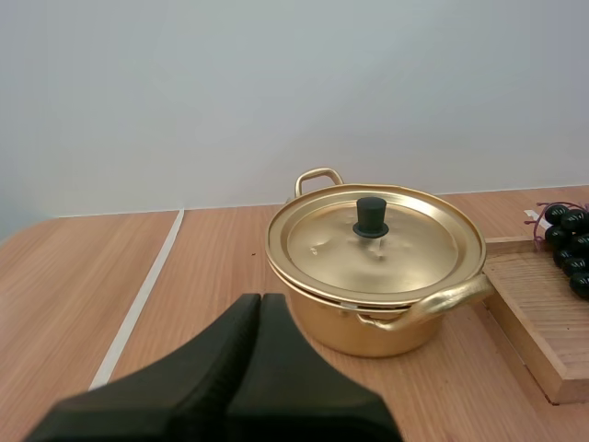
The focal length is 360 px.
[request] What's the extra depth of pixel column 484, row 127 beyond pixel column 398, row 405, in centimeters?
[reply] 21.5 cm
[request] What's farther from the viewpoint: pixel column 501, row 294 or pixel column 68, row 180?
[reply] pixel column 68, row 180
[request] What distance is pixel column 52, row 343 from the camera at, in centimeters?
[reply] 30.0 cm
